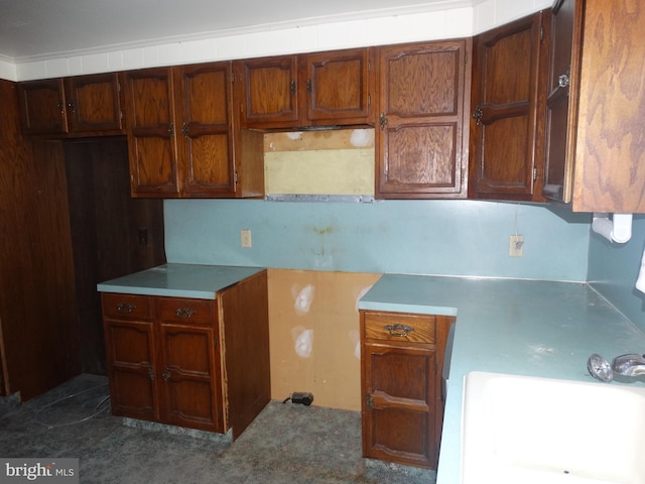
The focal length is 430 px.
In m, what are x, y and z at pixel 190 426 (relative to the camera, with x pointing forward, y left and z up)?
(2.34, 0.72, -1.01)

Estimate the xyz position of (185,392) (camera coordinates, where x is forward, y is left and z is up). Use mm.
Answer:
(2336, 748, -825)

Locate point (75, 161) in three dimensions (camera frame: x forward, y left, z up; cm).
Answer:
(302, 175, 57)

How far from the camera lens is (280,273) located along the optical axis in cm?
270

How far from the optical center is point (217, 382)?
2.25 metres

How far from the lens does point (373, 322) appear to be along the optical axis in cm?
197

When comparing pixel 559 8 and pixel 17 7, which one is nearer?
pixel 559 8

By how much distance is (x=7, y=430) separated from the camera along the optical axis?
250cm

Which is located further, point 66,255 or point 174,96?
point 66,255

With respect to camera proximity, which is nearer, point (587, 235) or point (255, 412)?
point (587, 235)

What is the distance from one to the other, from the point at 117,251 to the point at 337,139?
69.6 inches

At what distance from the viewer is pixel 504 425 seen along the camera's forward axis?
3.55 ft

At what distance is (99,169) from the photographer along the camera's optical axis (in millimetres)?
3002

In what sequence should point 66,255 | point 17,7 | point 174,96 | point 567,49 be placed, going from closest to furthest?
point 567,49 < point 17,7 < point 174,96 < point 66,255

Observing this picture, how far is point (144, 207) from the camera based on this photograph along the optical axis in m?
2.90

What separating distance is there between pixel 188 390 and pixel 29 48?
7.01 feet

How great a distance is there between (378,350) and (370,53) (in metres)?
1.42

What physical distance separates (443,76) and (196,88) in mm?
1305

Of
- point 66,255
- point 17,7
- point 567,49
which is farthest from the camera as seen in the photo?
point 66,255

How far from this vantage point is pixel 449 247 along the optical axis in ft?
7.76

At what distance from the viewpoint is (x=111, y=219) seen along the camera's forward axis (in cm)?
302

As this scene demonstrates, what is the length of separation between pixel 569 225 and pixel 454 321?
881 mm

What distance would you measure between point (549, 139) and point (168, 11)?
1.73m
